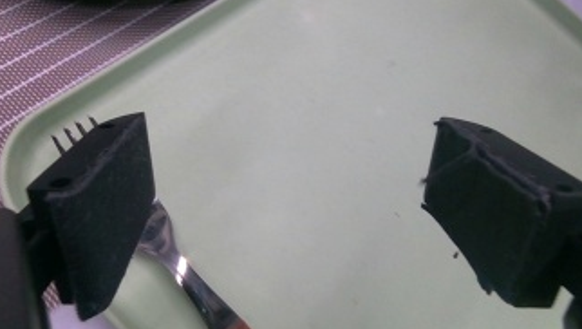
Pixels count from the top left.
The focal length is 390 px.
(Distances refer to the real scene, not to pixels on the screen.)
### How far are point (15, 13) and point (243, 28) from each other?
The vector from point (15, 13) to point (243, 28) has a length of 11.4 centimeters.

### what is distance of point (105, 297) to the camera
The depth of point (105, 297) is 8.3 centimeters.

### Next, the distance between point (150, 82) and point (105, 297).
The vector from point (150, 82) to point (105, 297) has a length of 13.2 centimeters.

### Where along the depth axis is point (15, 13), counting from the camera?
As far as I can tell, point (15, 13) is 18.4 centimeters from the camera.

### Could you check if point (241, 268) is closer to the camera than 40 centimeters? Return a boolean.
true

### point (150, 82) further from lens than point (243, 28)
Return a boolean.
false

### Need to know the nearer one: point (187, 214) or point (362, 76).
Point (187, 214) and point (362, 76) differ in depth, and the closer of them is point (187, 214).

